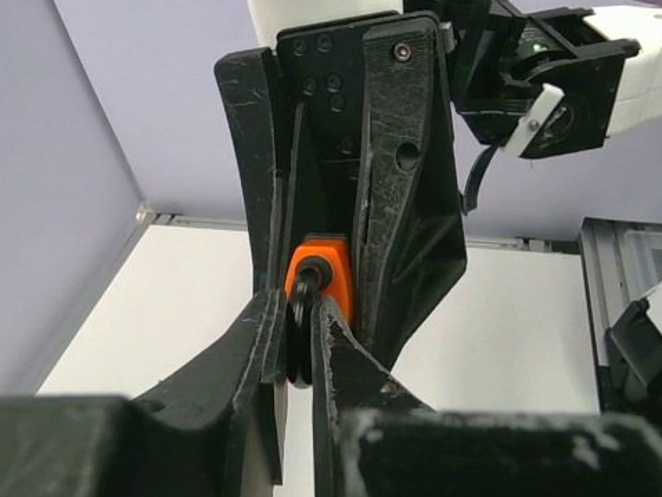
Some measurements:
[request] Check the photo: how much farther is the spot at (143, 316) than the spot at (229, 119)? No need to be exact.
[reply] 60 centimeters
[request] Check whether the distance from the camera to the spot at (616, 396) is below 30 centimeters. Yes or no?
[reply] no
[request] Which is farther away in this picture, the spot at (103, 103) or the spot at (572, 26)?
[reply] the spot at (103, 103)
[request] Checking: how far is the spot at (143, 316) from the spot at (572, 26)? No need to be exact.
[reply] 69 centimeters
